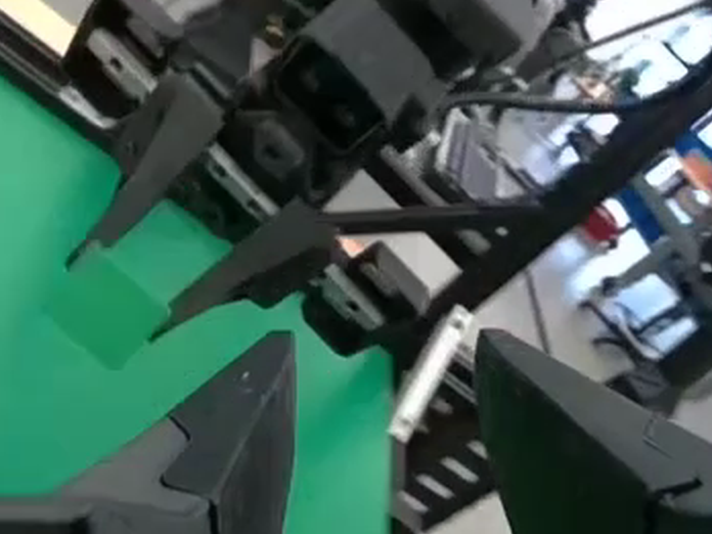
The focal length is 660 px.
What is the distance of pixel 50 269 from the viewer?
0.50 m

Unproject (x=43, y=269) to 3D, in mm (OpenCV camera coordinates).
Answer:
(-238, 2, 492)

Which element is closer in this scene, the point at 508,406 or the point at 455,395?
the point at 508,406

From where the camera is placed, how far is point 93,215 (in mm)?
568

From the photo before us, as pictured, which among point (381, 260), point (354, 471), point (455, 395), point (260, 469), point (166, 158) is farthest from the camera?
point (455, 395)

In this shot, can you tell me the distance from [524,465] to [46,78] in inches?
26.09

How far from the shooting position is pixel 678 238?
386.8cm

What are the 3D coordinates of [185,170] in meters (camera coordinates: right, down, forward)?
(-0.069, -0.038, 0.261)

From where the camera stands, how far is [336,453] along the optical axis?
0.58 meters

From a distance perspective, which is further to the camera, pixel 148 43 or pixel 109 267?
pixel 148 43

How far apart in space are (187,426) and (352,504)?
51.5 centimetres

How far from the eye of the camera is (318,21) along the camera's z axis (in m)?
0.24

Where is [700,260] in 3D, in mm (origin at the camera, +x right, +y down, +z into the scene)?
(1868, -35, 3697)

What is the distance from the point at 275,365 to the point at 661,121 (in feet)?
1.94

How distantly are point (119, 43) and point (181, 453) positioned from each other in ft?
0.80

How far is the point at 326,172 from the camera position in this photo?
27.5 cm

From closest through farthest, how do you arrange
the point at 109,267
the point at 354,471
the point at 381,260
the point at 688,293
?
1. the point at 109,267
2. the point at 381,260
3. the point at 354,471
4. the point at 688,293

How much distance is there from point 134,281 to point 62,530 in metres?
0.16

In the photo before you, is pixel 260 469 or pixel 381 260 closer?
pixel 260 469

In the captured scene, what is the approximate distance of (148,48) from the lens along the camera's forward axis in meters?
0.27

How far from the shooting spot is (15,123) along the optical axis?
575mm

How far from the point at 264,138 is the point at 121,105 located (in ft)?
0.23

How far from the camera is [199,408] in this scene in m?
0.07
